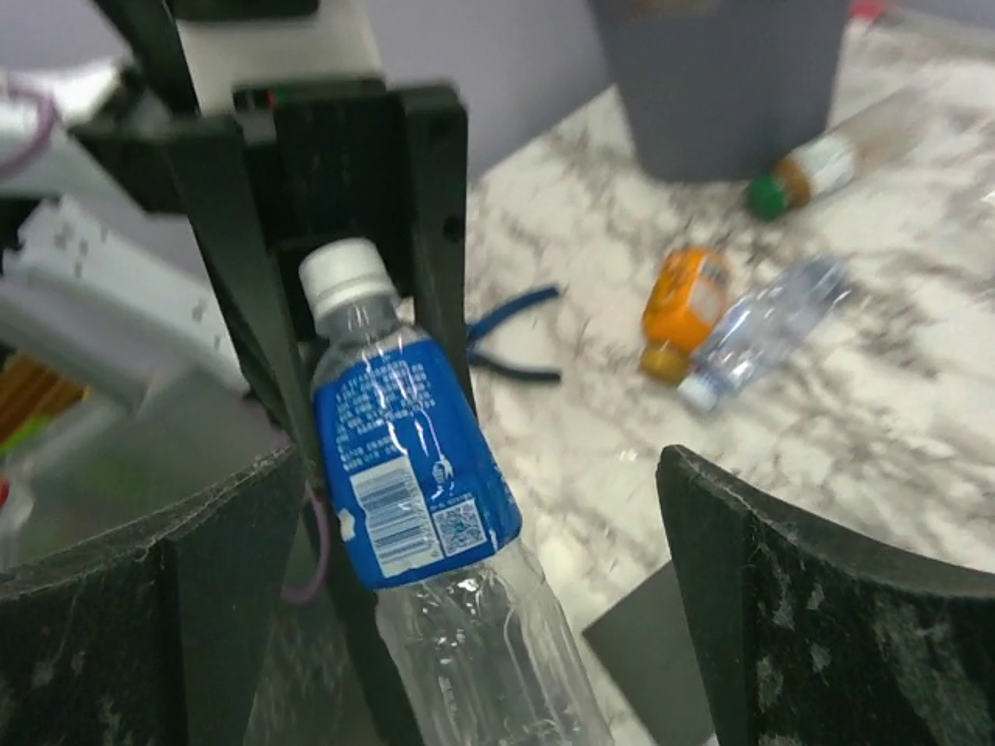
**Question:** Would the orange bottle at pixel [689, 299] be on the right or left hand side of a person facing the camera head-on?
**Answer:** Left.

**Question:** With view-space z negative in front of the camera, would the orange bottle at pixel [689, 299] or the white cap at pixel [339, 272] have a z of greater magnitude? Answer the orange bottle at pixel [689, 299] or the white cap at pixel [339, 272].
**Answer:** The orange bottle.

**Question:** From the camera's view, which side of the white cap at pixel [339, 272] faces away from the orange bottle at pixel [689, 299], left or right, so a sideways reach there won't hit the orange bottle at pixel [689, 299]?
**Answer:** Left.

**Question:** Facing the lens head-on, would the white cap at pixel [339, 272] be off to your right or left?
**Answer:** Right.

